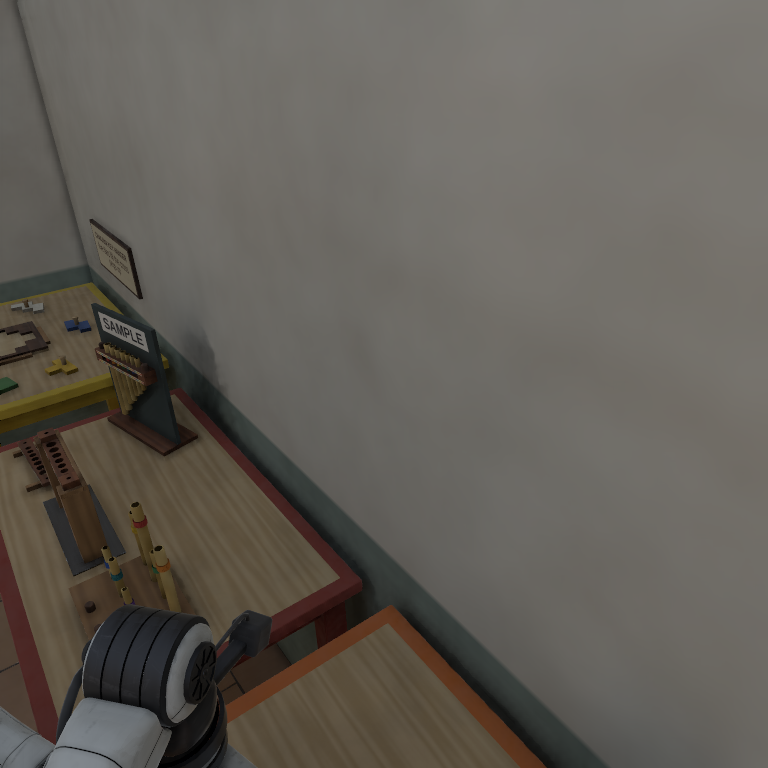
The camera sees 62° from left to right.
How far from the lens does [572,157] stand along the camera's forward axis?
550mm

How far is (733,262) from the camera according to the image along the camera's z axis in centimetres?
46.7

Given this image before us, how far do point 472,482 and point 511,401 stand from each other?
0.159m

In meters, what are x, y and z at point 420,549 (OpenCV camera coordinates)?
(0.057, 0.260, 1.007)

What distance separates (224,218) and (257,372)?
319 mm

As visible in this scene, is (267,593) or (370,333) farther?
(267,593)

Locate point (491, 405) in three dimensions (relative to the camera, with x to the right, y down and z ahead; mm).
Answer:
(125, 25, 748)

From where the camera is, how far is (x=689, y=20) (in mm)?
439

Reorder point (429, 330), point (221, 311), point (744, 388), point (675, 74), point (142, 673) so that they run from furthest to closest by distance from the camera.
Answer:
point (221, 311) > point (429, 330) > point (744, 388) > point (675, 74) > point (142, 673)

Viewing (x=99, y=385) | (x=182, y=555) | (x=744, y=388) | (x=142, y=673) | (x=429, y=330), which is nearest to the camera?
(x=142, y=673)

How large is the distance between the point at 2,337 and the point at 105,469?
0.813m

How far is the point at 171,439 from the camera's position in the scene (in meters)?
1.575

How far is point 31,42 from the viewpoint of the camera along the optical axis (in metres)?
2.070

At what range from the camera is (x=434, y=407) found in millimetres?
847

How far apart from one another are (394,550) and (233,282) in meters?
0.620

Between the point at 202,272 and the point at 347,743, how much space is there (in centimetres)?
98.6

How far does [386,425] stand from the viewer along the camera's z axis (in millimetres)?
968

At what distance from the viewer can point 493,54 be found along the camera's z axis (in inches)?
22.96

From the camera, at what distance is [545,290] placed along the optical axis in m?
0.623

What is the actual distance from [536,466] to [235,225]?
758 mm

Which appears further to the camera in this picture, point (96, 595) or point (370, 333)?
point (96, 595)

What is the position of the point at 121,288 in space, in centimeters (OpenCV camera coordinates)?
(-88.1, -32.1, 215.4)

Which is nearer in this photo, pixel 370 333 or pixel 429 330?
pixel 429 330
